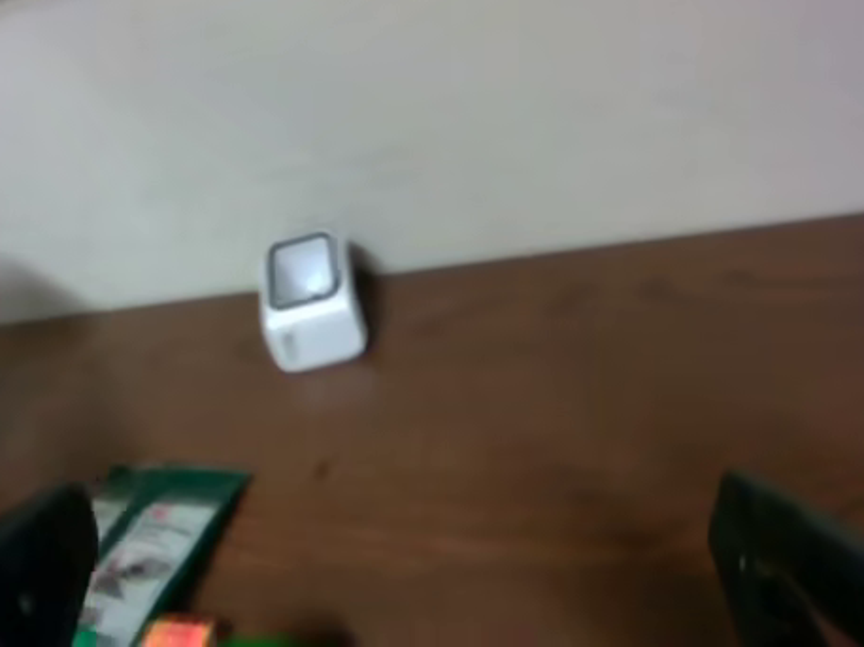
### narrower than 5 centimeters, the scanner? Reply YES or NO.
NO

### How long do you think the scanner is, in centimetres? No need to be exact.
approx. 13 centimeters

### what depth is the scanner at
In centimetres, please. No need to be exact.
approx. 57 centimeters

